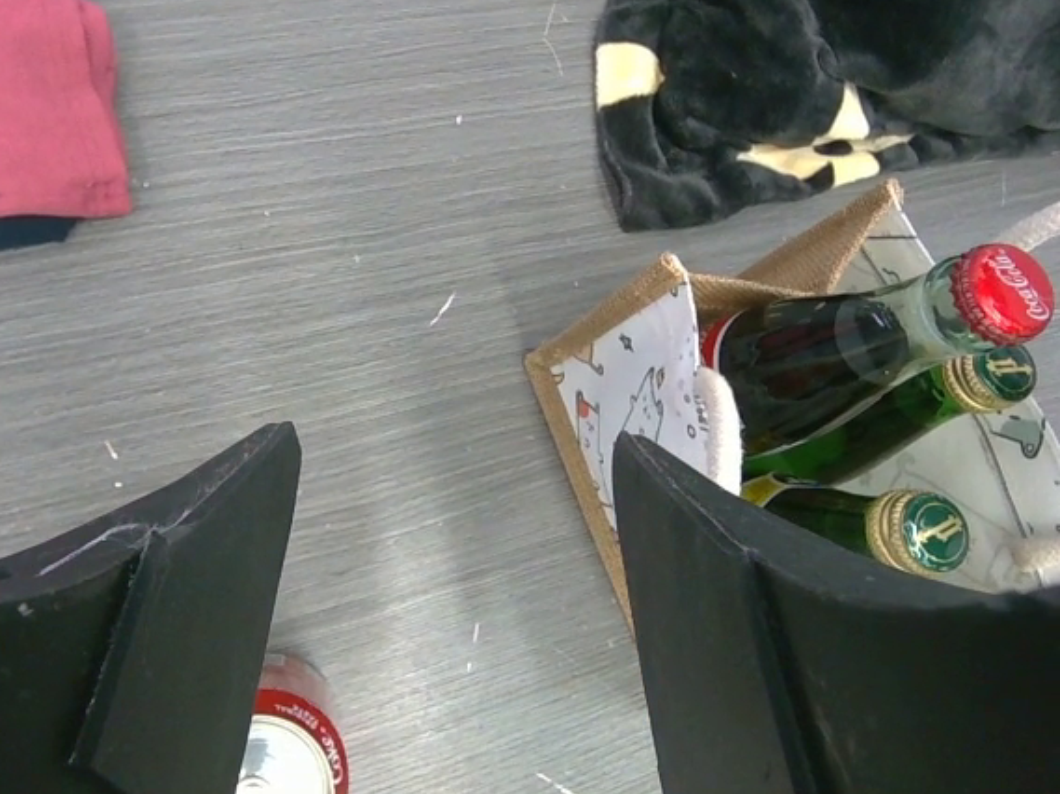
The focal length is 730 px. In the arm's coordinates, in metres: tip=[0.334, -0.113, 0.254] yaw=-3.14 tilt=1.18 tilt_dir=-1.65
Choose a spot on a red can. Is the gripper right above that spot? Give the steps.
Red can: at (293, 757)
Where the gripper would land: (365, 522)
Offset right in the image ≈ -0.028 m
Offset up in the image ≈ -0.086 m
Image right, in the arm's axes = (cos(yaw), sin(yaw)) = (cos(-3.14), sin(-3.14)) = (-1.000, -0.002)
Image up, in the arm's axes = (-sin(yaw), cos(yaw)) = (0.002, -1.000)
Move = offset right × image right + offset up × image up = -0.028 × (-1.000, -0.002) + (-0.086) × (0.002, -1.000) = (0.028, 0.086) m
Goal = tip + move = (0.334, -0.113) + (0.028, 0.086) = (0.362, -0.027) m
Length of the move = √(0.028² + 0.086²) = 0.090 m
Lined up (within 0.02 m)? 0.090 ≥ 0.02, so no
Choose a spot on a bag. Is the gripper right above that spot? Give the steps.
Bag: at (613, 394)
Where the gripper would land: (365, 522)
Offset right in the image ≈ 0.112 m
Offset up in the image ≈ 0.058 m
Image right, in the arm's axes = (cos(yaw), sin(yaw)) = (cos(-3.14), sin(-3.14)) = (-1.000, -0.002)
Image up, in the arm's axes = (-sin(yaw), cos(yaw)) = (0.002, -1.000)
Move = offset right × image right + offset up × image up = 0.112 × (-1.000, -0.002) + 0.058 × (0.002, -1.000) = (-0.112, -0.058) m
Goal = tip + move = (0.334, -0.113) + (-0.112, -0.058) = (0.222, -0.171) m
Length of the move = √((-0.112)² + (-0.058)²) = 0.126 m
Lined up (within 0.02 m)? 0.126 ≥ 0.02, so no
